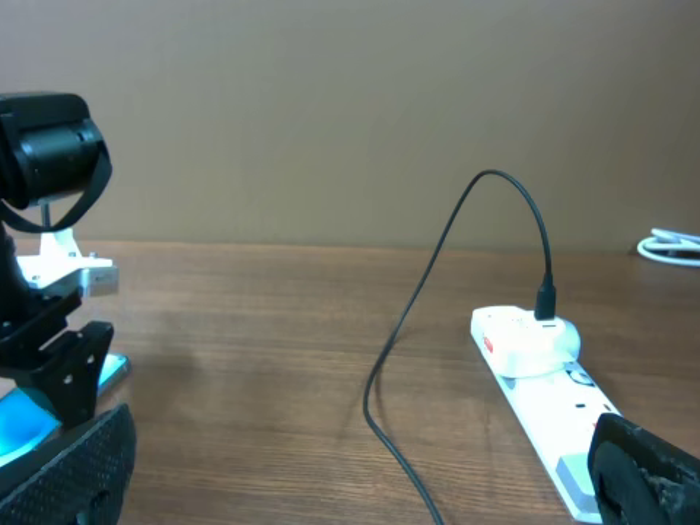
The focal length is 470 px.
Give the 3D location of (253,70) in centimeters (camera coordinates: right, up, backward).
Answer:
(-11.7, 23.2, -57.4)

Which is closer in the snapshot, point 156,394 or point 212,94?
point 156,394

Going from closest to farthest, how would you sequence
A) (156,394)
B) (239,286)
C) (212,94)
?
(156,394)
(239,286)
(212,94)

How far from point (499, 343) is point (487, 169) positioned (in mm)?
310

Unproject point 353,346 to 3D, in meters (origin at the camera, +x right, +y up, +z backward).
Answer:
(0.004, -0.078, -0.439)

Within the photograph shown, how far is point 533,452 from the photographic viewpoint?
1.059 feet

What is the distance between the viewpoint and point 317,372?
0.407 meters

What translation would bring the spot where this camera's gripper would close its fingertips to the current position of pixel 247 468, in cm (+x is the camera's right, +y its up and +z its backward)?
(-7.0, -10.2, -22.1)

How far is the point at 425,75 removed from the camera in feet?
1.829

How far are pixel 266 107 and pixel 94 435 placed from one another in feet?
1.837

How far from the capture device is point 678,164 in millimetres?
576

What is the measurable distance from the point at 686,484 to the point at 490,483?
10.28 inches

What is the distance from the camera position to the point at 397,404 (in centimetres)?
36.9

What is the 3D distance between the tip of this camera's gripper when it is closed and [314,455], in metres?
0.251

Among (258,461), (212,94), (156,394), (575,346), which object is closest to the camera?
(258,461)

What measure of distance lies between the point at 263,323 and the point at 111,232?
346mm

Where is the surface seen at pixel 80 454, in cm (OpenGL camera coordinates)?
(-4.4, -3.2, -7.9)

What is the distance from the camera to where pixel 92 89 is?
60.1cm

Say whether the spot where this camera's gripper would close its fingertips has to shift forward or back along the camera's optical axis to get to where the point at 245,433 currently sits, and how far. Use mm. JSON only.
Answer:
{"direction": "forward", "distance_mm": 249}

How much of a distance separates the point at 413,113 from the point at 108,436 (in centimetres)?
55.0

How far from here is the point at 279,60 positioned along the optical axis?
56.6 centimetres

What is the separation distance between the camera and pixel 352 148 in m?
0.604

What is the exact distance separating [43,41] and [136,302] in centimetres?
34.9

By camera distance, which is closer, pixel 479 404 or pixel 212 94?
pixel 479 404

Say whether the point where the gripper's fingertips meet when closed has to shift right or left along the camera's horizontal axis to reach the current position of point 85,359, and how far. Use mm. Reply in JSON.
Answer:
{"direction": "left", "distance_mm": 179}

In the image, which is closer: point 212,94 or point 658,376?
point 658,376

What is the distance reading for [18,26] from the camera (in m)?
0.576
